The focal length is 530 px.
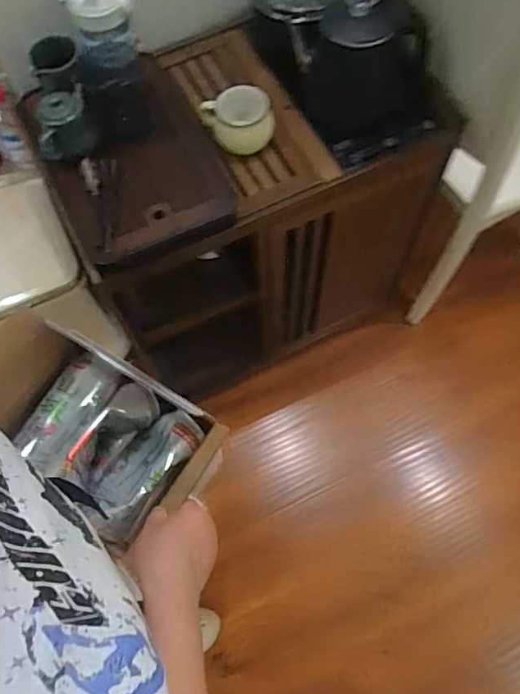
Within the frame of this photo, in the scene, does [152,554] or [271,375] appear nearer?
[152,554]

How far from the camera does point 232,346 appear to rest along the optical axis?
1245mm

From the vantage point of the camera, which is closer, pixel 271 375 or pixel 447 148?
pixel 447 148

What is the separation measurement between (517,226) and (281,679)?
53.22 inches

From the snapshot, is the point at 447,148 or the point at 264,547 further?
the point at 264,547

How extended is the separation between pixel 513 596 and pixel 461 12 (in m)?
1.198

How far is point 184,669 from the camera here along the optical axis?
0.358 m

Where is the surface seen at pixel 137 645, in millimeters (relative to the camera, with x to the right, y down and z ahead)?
(-63, 154, 263)

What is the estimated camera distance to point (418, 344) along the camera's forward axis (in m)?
1.434

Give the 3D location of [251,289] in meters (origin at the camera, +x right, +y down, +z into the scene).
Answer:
(-0.015, -0.106, 1.017)

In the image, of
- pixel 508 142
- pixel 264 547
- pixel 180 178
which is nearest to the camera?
pixel 180 178

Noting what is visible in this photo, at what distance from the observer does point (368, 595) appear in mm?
1195

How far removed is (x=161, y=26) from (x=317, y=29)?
489 millimetres

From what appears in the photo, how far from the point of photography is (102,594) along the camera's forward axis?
0.286 m

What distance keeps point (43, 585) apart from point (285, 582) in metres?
1.068

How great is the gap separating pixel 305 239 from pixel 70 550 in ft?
2.595

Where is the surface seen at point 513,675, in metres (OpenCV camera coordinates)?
(0.562, 0.728, 1.105)

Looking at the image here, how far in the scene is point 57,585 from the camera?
26.6cm

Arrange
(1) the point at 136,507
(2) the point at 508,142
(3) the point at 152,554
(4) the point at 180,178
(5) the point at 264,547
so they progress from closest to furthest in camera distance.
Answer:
(3) the point at 152,554, (1) the point at 136,507, (4) the point at 180,178, (2) the point at 508,142, (5) the point at 264,547

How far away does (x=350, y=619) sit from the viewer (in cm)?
117.4

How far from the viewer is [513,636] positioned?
115.4cm

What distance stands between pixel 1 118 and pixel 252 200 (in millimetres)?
551

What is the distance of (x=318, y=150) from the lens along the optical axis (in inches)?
35.08
